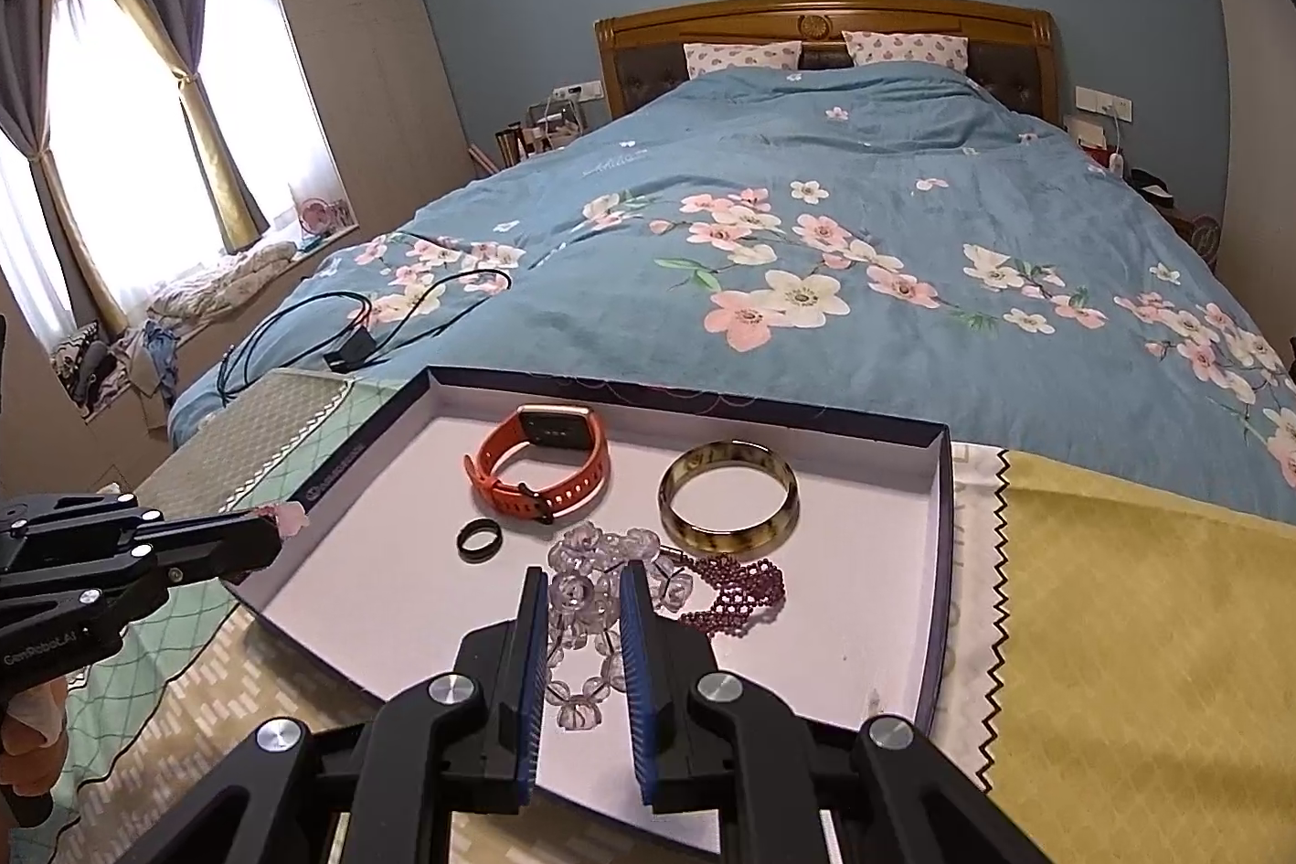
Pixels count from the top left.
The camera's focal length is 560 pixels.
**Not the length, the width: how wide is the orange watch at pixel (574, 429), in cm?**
6.8 centimetres

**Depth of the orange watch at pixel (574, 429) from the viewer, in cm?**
28.5 centimetres

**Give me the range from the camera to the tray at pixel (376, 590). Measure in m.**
0.253 metres

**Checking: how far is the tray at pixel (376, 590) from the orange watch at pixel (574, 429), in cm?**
12.8 centimetres

